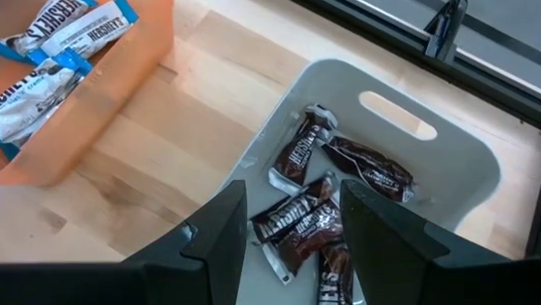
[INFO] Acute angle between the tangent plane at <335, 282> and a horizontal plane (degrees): 5 degrees
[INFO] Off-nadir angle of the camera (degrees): 18 degrees
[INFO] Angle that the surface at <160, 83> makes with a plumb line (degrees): 90 degrees
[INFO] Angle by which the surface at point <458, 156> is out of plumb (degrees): 12 degrees
